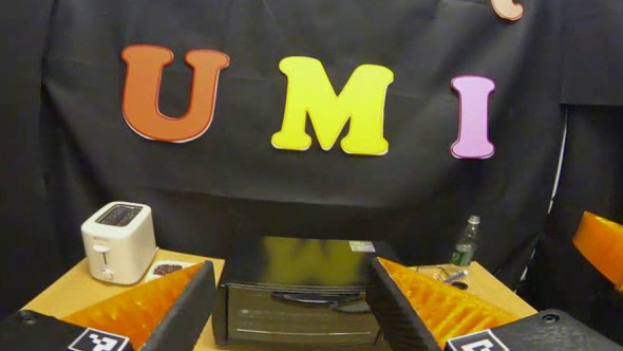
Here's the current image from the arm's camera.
closer one (the white toaster at (118, 241), the surface at (499, 244)) - The white toaster at (118, 241).
the surface at (116, 192) distance to camera - 83.5 centimetres.
camera proximity the surface at (562, 15) vs the surface at (36, 39) - The surface at (36, 39).
closer to viewer the surface at (378, 30) vs the black electric oven at (294, 309) - The black electric oven at (294, 309).
camera depth of the surface at (246, 208) - 90.3 centimetres.
